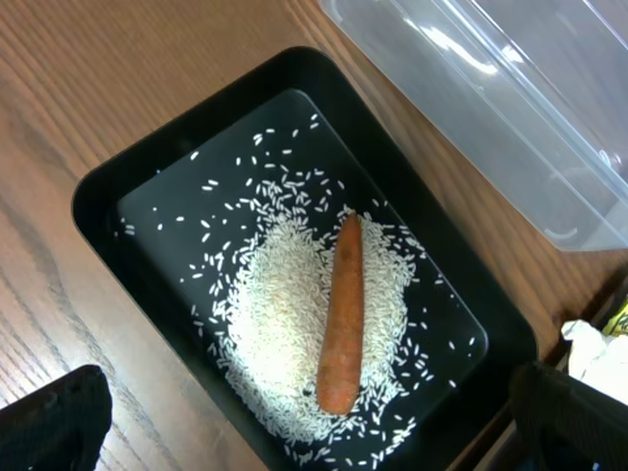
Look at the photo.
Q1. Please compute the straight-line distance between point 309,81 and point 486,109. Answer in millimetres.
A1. They're about 119 mm apart.

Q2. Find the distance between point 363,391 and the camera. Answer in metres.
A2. I'd estimate 0.293 m.

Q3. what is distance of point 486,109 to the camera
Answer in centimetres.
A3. 27.6 cm, roughly.

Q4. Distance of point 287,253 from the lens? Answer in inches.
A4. Point 287,253 sits about 11.4 in away.

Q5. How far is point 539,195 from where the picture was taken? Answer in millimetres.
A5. Somewhere near 310 mm.

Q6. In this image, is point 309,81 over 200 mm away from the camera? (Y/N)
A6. Y.

